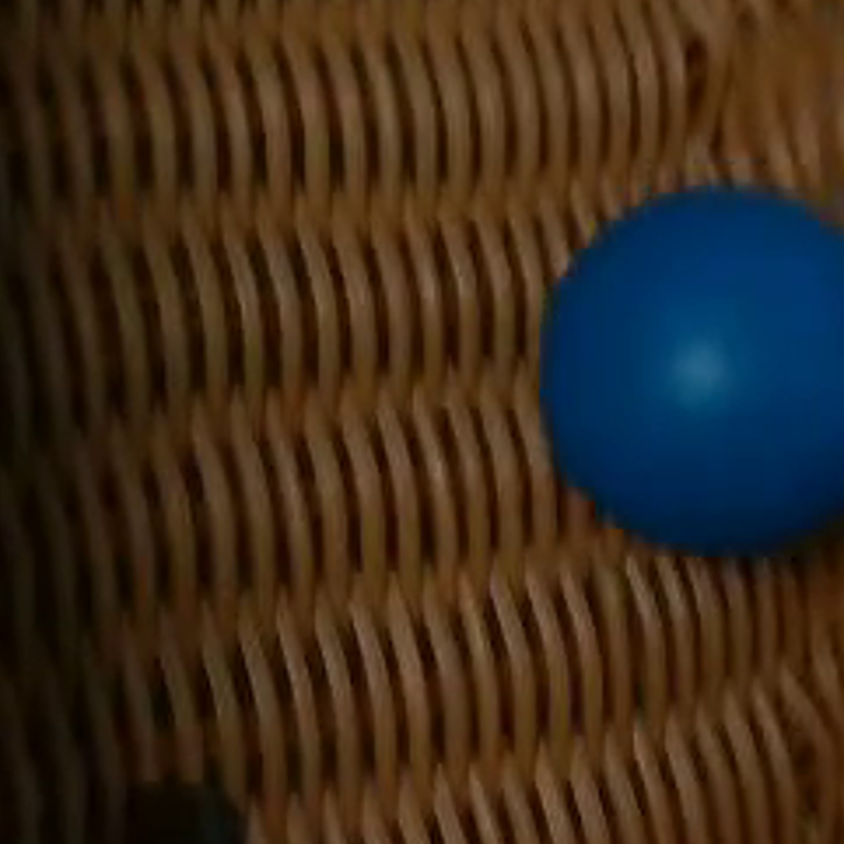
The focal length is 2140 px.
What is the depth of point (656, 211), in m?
0.27
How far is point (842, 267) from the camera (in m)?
0.26
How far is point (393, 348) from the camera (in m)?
0.27
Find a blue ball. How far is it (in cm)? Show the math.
Position in the image: (726, 348)
Edge pixels: (723, 190), (723, 551)
Span in the image = 551 - 190 = 361 px
Real span ≈ 4.4 cm
Depth = focal length · real span / span in the image = 2140 · 4.4 / 361 = 26.1 cm
